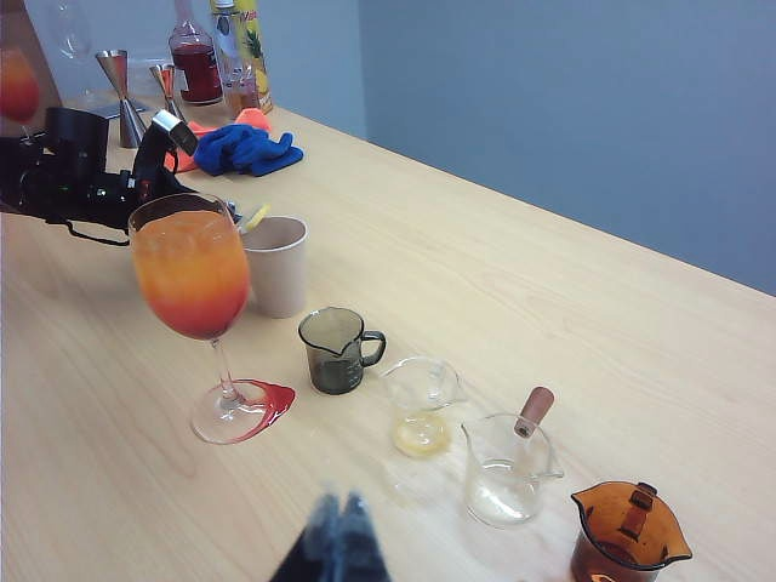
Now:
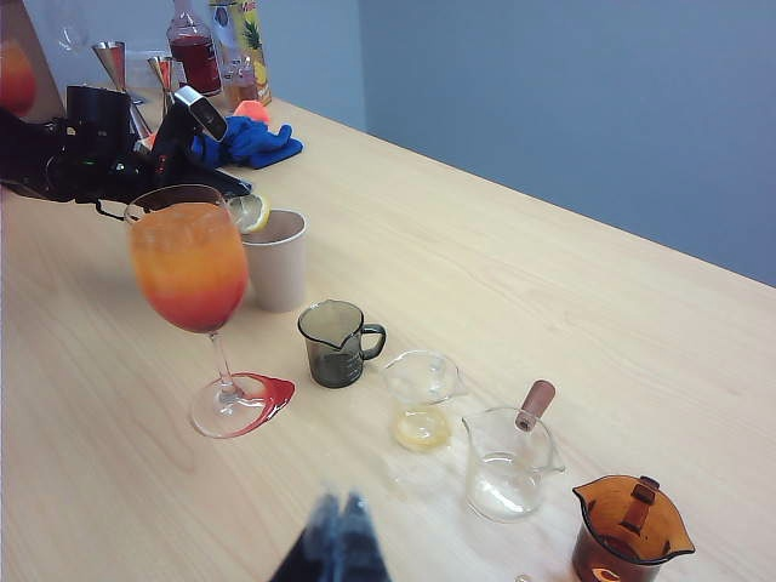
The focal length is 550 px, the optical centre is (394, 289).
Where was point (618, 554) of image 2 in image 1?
[617, 560]
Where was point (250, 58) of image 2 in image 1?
[251, 67]
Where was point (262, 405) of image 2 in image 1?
[263, 411]
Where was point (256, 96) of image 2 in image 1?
[257, 104]
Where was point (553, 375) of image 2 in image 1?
[552, 382]
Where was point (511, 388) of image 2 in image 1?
[510, 395]
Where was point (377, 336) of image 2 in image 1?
[377, 343]
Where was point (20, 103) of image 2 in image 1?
[22, 111]
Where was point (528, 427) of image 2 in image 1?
[526, 433]
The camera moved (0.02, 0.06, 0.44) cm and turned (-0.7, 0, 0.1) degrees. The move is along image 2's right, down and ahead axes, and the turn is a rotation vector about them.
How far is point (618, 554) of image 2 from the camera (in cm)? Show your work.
Match in image 1: (617, 560)
Lens distortion: small
With the camera's turn undone = (617, 560) rotated by (0.7, 0, -0.1) degrees = (616, 551)
Parallax in y = 551 - 554 = -3 px, too small to triangulate
Estimated depth ≈ 32.4 cm
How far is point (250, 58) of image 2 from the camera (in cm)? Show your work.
Match in image 1: (251, 67)
Lens distortion: small
With the camera's turn undone = (251, 67) rotated by (0.7, 0, -0.1) degrees = (250, 59)
Parallax in y = 59 - 58 = 1 px, too small to triangulate
Estimated depth ≈ 112.4 cm
